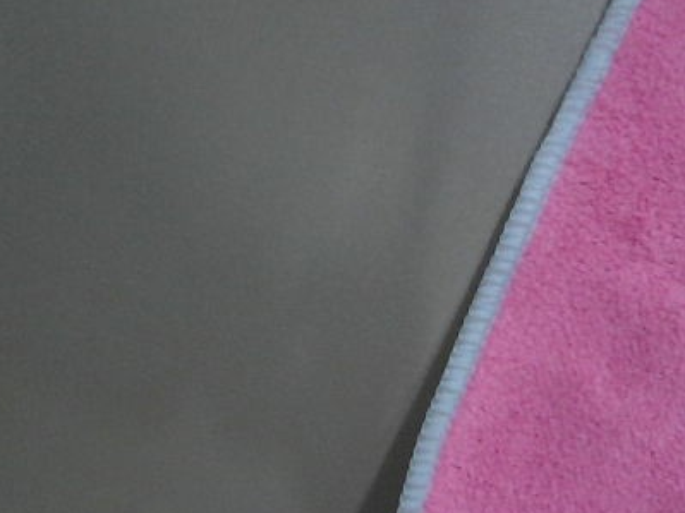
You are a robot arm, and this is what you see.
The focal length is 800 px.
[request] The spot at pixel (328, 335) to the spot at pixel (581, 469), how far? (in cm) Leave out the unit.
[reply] 6.8
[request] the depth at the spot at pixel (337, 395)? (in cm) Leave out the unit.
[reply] 17.9
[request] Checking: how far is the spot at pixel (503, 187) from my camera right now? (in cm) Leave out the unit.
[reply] 18.6
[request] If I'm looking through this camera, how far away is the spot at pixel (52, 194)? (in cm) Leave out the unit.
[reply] 17.1
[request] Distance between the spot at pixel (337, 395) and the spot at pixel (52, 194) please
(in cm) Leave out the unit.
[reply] 7.6
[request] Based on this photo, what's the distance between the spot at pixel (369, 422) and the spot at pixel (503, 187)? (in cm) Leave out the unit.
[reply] 6.3
